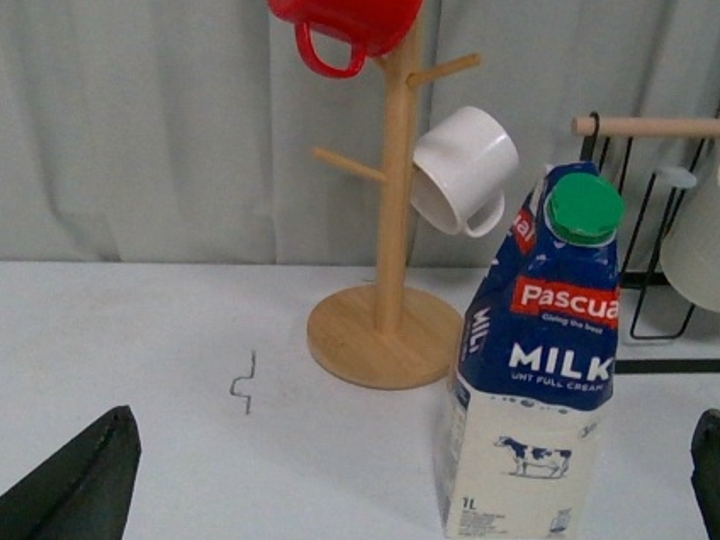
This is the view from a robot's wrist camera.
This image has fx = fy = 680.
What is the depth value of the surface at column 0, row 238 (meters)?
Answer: About 0.605 meters.
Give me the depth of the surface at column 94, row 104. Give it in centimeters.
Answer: About 51.3 centimeters.
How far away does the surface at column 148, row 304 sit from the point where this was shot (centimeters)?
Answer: About 57.5 centimeters.
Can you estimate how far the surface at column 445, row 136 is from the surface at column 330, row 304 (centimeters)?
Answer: About 17.1 centimeters.
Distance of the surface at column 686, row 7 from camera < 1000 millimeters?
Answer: Yes.
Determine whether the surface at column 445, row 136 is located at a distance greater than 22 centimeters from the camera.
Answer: Yes.
